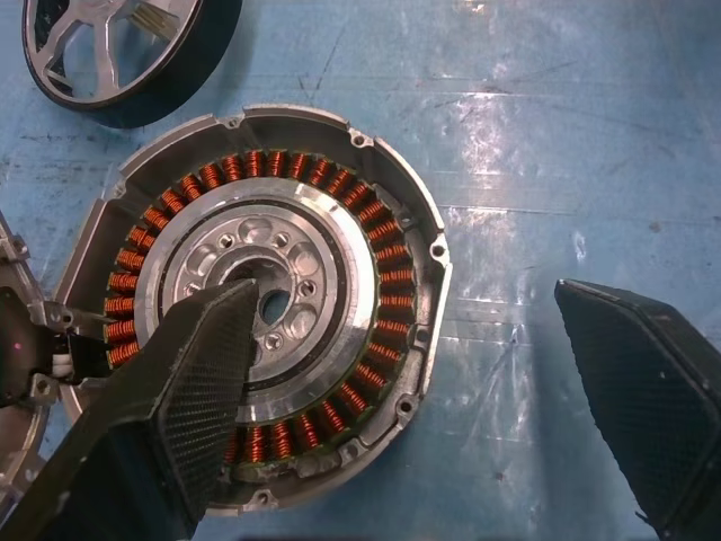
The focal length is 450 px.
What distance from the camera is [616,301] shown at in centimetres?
8.0

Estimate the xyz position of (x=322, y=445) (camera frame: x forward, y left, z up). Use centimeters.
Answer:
(9.6, 0.8, -3.8)

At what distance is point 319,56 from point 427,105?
4.4 centimetres

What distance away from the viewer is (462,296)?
12.6 cm

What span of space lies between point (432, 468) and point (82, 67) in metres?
0.186

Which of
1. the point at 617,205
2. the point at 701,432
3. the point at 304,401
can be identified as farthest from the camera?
the point at 617,205

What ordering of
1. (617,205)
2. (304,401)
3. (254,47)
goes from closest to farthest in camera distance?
(304,401) < (617,205) < (254,47)

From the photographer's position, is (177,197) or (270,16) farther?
(270,16)

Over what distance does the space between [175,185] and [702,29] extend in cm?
17.3

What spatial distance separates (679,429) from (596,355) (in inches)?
0.96

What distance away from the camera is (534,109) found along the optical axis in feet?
0.458

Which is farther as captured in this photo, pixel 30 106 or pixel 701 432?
pixel 30 106

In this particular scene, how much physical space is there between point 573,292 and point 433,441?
0.053m

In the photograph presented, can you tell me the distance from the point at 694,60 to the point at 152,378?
178mm

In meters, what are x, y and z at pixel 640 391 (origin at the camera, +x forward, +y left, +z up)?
(0.072, -0.046, -0.020)

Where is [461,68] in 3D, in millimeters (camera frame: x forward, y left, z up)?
(147, -34, 68)

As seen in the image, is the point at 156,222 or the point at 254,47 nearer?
the point at 156,222

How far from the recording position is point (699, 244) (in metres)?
0.124

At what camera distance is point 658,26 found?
0.144m

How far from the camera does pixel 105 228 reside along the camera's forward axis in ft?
0.372

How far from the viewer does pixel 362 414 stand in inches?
3.80

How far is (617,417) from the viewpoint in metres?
0.080

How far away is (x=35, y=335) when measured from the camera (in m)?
0.095
